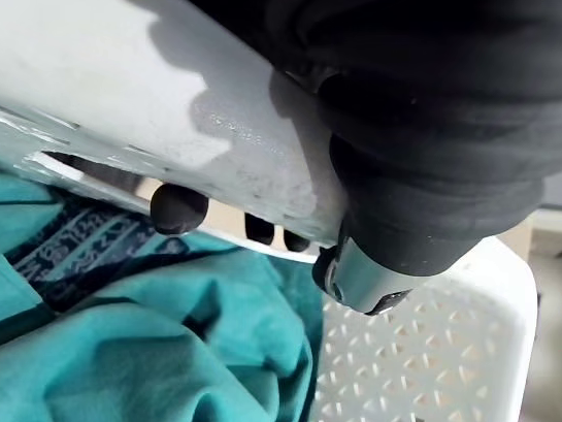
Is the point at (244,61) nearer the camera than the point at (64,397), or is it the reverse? The point at (244,61)
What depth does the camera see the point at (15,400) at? 98 millimetres
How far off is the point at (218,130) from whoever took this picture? 65 millimetres
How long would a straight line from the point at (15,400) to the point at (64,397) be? 13 millimetres
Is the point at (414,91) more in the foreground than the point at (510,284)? Yes
